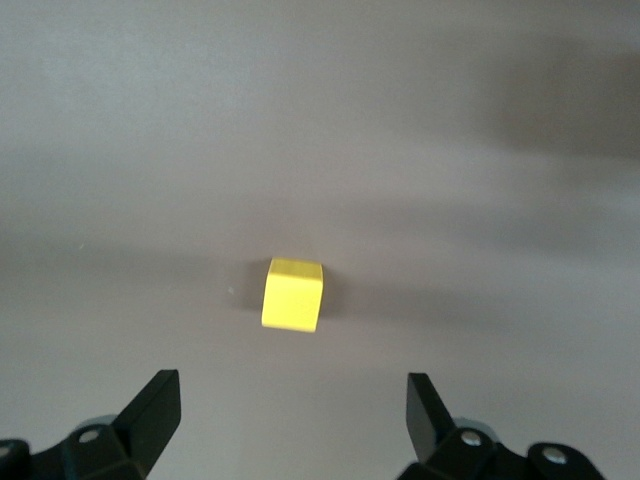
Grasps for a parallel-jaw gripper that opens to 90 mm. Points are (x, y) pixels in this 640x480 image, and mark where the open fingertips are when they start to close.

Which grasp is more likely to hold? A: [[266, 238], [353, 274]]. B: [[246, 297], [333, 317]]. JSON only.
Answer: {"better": "B", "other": "slips"}

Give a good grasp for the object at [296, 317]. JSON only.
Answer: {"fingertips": [[256, 285], [329, 295]]}

